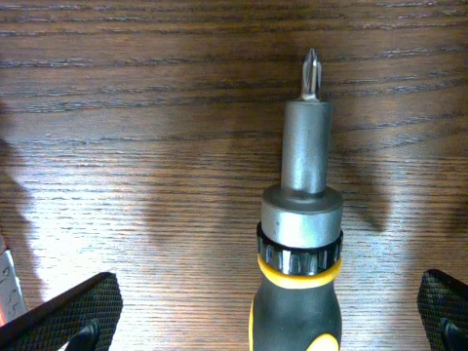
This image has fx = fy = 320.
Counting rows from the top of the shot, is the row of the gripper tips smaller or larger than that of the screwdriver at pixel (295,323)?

The row number is smaller for the gripper tips.

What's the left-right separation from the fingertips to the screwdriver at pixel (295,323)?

From here, 0.8 cm right.

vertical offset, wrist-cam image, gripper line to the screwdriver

0.4 cm down.

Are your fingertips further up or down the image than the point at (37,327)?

In the image, the fingertips appear further up.

